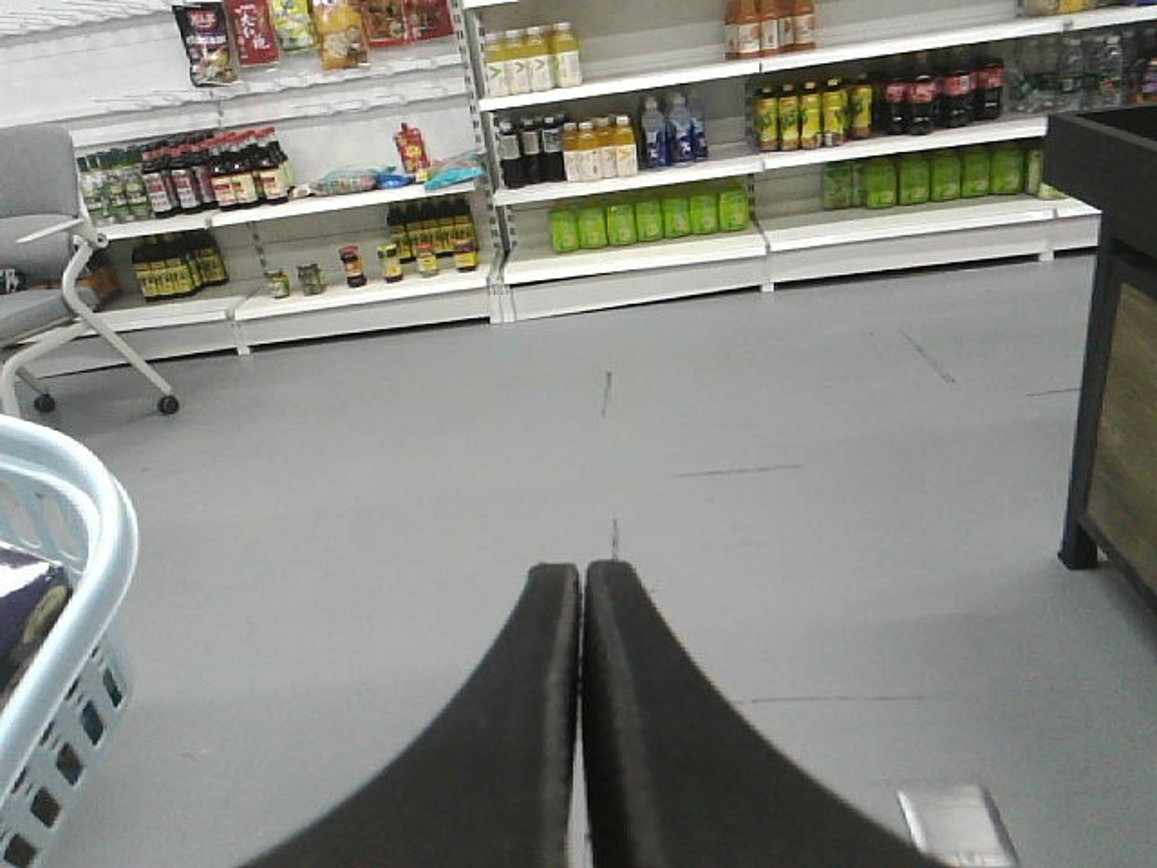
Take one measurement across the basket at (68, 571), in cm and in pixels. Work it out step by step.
True span ≈ 13.3 cm
Opposite edges: (68, 438), (68, 812)
Span in pixels = 812 − 438 = 374 px
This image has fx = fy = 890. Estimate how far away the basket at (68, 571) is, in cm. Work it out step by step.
Distance from the camera = focal length × true span / span in pixels = 890 × 13.3 / 374 = 31.6 cm
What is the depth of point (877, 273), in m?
2.985
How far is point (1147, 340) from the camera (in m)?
1.223
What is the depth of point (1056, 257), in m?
2.902
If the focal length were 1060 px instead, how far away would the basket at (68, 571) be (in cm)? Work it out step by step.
Distance from the camera = focal length × true span / span in pixels = 1060 × 13.3 / 374 = 37.7 cm
